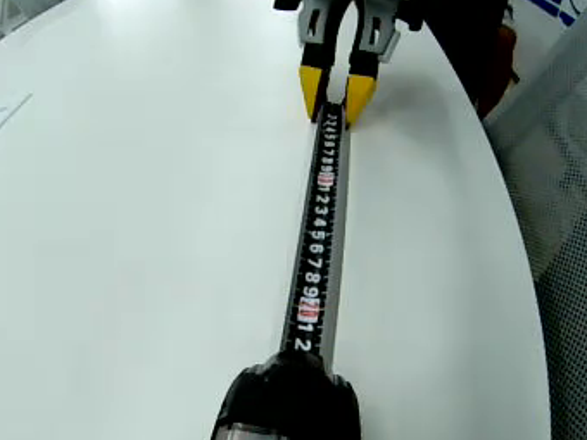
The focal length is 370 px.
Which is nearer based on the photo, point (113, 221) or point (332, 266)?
point (332, 266)

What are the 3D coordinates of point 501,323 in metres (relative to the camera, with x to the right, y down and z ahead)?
(0.128, 0.059, 0.193)

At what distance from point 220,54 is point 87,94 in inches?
6.84

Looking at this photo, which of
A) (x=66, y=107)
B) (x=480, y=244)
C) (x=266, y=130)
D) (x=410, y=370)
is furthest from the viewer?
(x=66, y=107)

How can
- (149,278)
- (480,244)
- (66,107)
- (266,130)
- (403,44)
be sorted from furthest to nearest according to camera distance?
(403,44)
(66,107)
(266,130)
(480,244)
(149,278)

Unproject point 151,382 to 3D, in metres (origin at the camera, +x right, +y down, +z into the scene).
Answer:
(-0.076, 0.083, 0.169)

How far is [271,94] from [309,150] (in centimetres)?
10.3

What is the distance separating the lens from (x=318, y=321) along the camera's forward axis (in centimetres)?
18.8

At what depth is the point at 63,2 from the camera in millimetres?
993

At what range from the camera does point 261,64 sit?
1.333 feet

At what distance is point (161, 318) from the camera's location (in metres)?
0.20

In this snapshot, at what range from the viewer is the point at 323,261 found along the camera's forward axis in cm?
21.3

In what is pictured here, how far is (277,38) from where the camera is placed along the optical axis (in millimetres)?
469

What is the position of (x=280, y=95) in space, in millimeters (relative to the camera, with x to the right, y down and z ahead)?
(-12, -125, 353)

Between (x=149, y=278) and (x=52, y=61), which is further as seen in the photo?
(x=52, y=61)

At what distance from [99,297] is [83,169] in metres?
0.14

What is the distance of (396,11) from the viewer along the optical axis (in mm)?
264

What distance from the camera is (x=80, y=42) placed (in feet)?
1.82

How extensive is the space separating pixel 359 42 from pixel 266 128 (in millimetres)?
110

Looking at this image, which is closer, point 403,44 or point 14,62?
point 403,44

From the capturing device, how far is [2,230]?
243mm

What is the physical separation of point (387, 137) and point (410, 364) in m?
0.20
